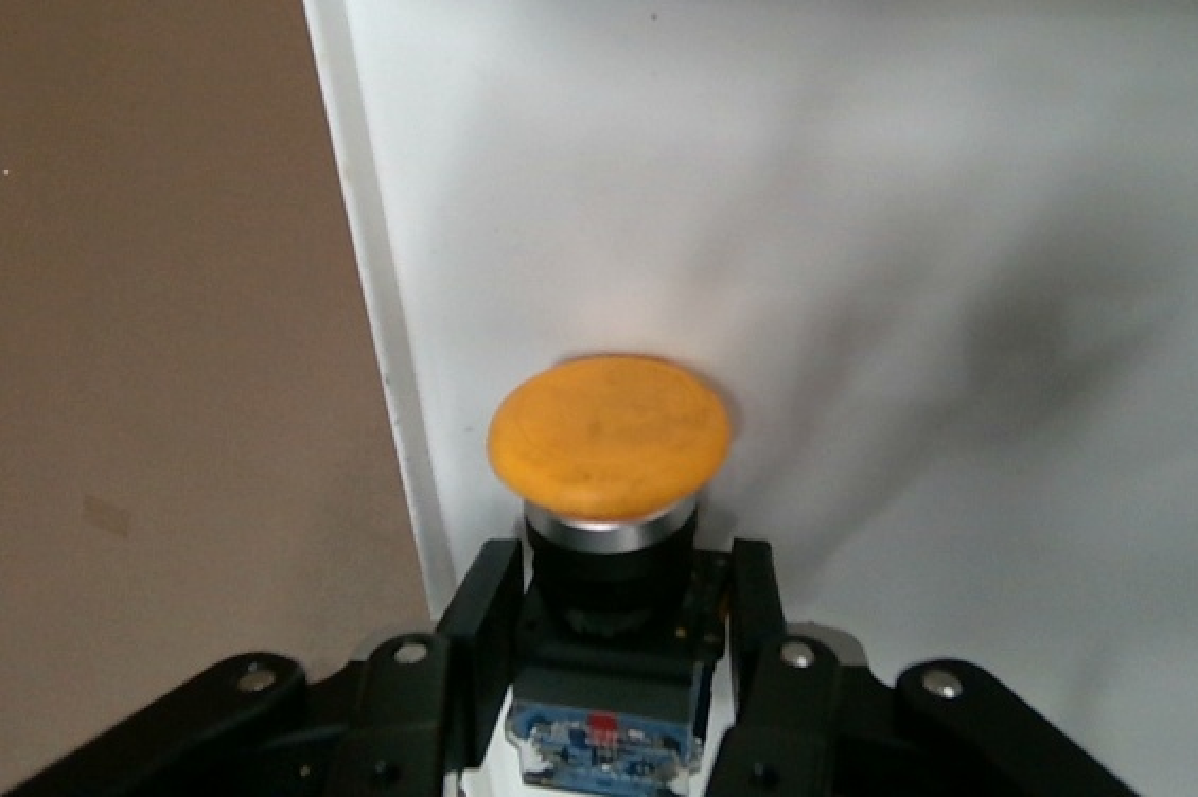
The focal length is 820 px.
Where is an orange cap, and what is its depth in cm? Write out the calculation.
Pixel: (605, 437)
Endpoints: (488, 438), (728, 438)
Size in the image = 728 - 488 = 240 px
Real size ≈ 4.4 cm
Distance from the camera = focal length · real size / size in the image = 820 · 4.4 / 240 = 15.0 cm
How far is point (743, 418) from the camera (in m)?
0.180
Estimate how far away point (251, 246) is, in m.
0.399
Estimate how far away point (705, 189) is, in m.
0.162
